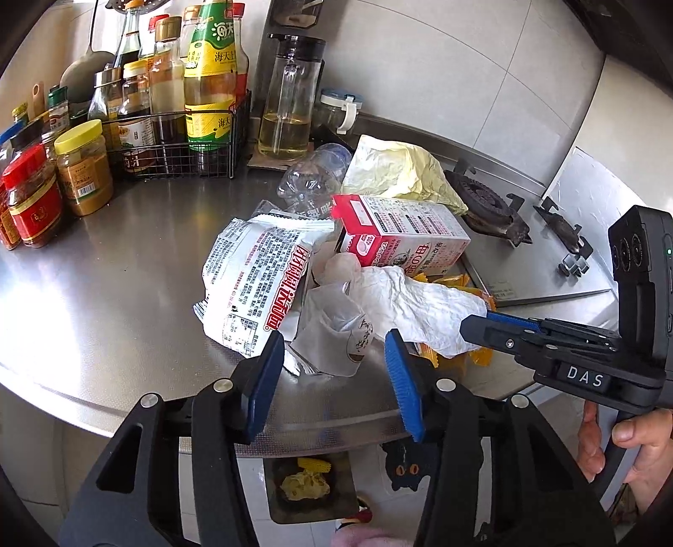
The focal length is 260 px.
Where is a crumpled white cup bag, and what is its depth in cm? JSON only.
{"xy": [336, 333], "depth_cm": 15.0}
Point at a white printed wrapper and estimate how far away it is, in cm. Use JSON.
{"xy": [256, 286], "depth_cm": 14.0}
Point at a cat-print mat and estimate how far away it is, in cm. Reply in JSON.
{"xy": [403, 467], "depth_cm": 77.0}
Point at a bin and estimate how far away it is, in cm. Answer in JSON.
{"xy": [311, 488], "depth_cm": 54.8}
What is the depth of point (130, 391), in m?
0.123
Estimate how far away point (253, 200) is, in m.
0.290
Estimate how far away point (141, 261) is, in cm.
19.5
